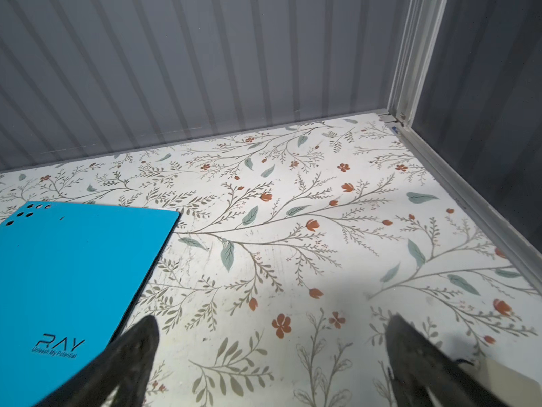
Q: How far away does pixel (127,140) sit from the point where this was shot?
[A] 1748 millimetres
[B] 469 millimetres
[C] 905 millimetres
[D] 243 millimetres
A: [B] 469 millimetres
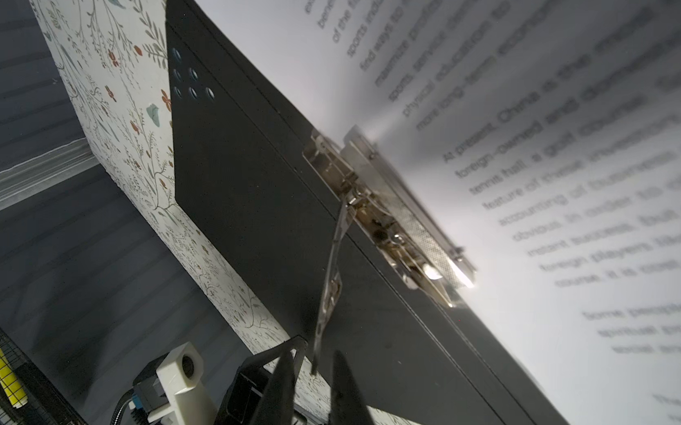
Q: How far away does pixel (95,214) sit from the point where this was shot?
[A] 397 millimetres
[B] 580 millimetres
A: [B] 580 millimetres
